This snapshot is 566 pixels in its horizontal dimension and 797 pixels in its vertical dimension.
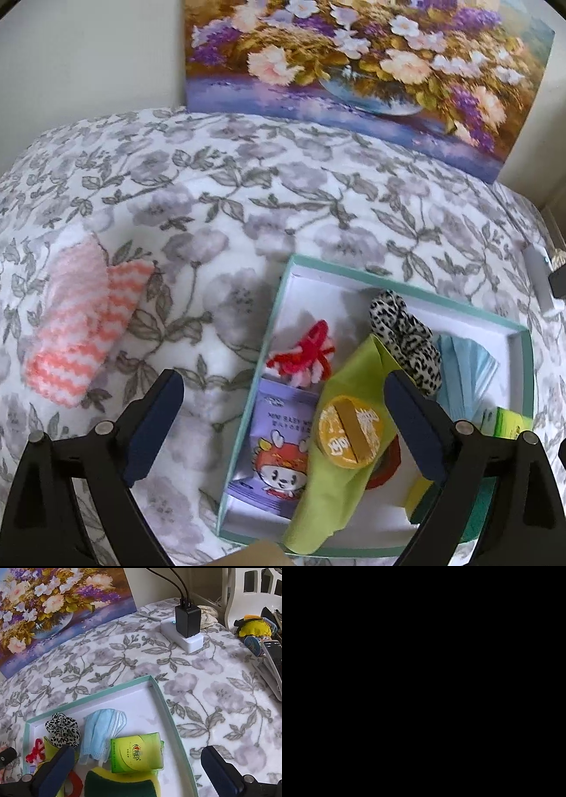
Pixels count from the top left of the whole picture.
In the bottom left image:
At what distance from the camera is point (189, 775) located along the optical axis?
0.163m

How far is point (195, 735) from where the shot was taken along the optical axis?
0.701ft

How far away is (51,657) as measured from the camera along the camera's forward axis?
436 mm

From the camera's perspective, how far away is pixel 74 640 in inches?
18.01

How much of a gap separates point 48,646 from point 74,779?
453mm

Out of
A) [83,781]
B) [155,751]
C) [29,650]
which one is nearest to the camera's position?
[155,751]

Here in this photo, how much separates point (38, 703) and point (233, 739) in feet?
1.406

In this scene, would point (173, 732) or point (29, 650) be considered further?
point (29, 650)

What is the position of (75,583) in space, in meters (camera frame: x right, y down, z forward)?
(-0.194, -0.312, 0.361)

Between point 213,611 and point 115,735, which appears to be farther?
point 213,611

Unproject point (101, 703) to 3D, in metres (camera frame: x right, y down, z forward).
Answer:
(-0.074, 0.038, 0.279)

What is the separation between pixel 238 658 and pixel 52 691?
44.8 centimetres

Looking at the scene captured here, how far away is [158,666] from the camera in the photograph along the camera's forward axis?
0.313 meters

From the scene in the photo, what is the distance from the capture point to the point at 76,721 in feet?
0.871

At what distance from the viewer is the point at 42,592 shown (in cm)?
33.7

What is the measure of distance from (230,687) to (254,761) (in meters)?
0.142

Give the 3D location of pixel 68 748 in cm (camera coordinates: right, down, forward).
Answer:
(-5.2, 4.6, 9.1)

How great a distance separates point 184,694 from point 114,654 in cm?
19.6

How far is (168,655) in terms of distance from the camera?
32.7cm

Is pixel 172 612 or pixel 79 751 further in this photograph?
pixel 172 612

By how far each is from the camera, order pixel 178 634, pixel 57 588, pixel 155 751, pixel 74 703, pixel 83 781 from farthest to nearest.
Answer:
pixel 57 588
pixel 178 634
pixel 74 703
pixel 83 781
pixel 155 751

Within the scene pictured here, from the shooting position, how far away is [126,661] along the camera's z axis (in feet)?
1.111

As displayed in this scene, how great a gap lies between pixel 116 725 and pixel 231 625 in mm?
398
